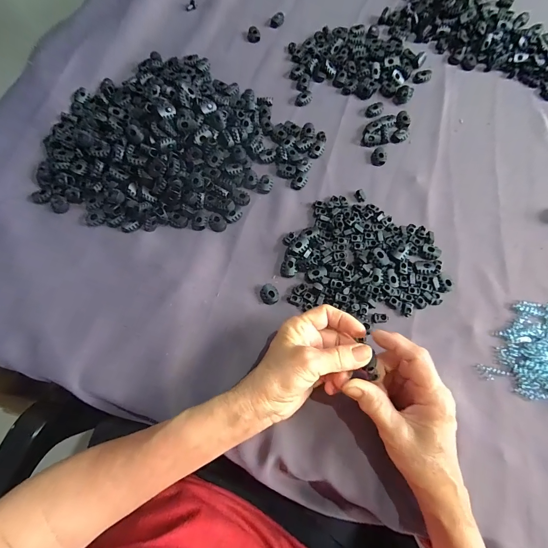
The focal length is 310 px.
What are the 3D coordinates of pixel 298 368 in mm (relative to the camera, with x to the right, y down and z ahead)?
(20, 74, 242)

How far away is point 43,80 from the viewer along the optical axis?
42.3cm

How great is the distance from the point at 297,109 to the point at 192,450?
1.352 ft

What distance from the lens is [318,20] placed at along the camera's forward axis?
1.554ft

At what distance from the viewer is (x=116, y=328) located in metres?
0.318

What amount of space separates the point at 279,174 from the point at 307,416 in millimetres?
278

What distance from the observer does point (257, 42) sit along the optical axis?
46.4cm

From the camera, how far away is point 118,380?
309mm

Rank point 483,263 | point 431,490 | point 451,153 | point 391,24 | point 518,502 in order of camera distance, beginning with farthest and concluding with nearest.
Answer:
point 391,24 > point 451,153 > point 483,263 > point 518,502 > point 431,490

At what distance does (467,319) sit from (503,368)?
0.058 m

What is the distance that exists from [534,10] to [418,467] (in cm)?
69.9

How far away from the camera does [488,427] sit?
0.297 m

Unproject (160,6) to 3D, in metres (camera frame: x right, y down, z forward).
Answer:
(-0.177, -0.419, 0.481)

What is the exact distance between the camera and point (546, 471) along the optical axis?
0.281 meters

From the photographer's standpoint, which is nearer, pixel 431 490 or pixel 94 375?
pixel 431 490

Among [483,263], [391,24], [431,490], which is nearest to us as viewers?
[431,490]

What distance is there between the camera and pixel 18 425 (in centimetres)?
32.5

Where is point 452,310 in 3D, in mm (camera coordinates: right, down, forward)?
(194, 40, 334)

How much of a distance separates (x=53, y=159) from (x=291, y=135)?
287 millimetres

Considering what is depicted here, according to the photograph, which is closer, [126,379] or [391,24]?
[126,379]

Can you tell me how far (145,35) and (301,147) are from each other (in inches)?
12.18

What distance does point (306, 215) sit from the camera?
37.1cm

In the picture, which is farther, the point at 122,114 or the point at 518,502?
the point at 122,114
